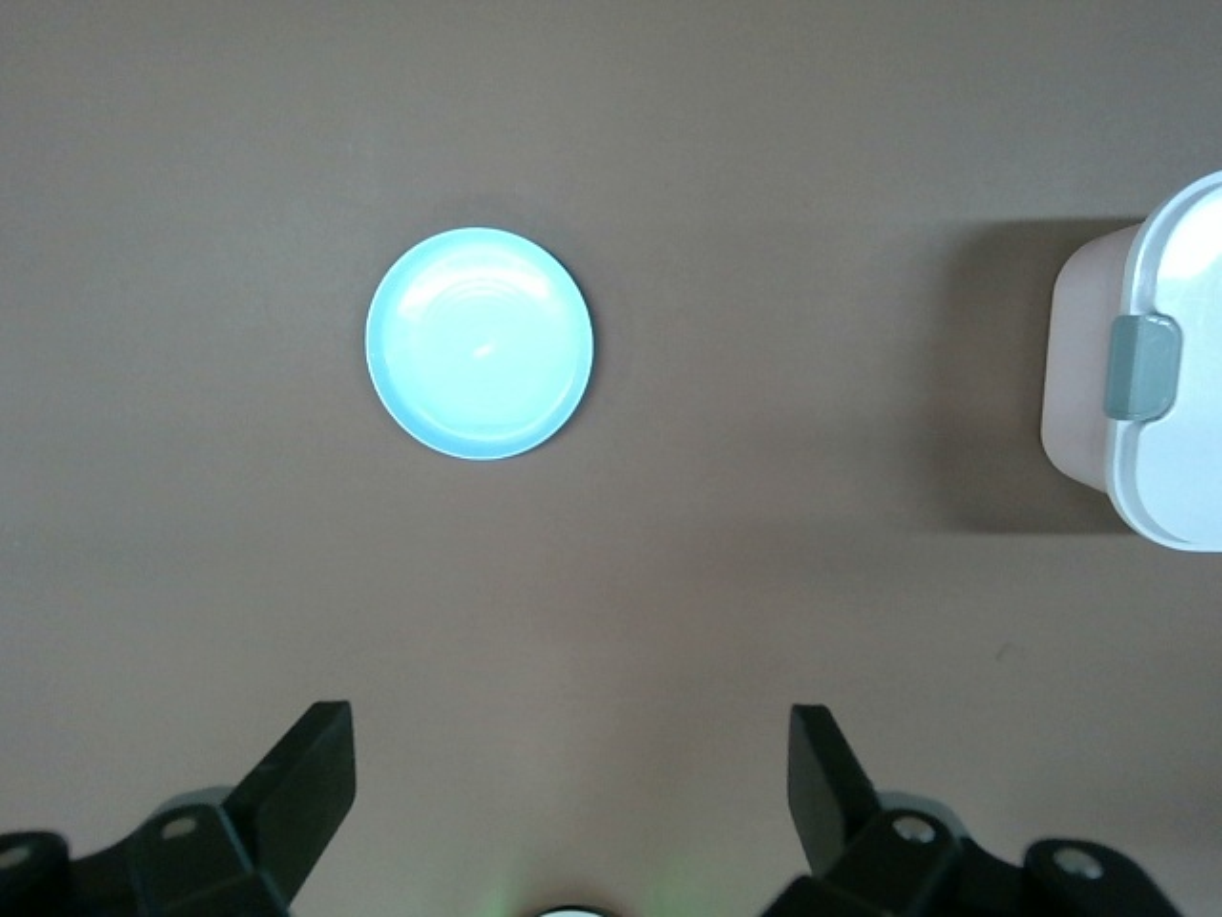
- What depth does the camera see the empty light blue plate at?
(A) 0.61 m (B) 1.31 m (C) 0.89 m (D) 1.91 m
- A
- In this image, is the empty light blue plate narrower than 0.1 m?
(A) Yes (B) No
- B
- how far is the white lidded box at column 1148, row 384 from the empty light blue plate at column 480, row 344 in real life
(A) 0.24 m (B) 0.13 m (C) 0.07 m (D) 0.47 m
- D
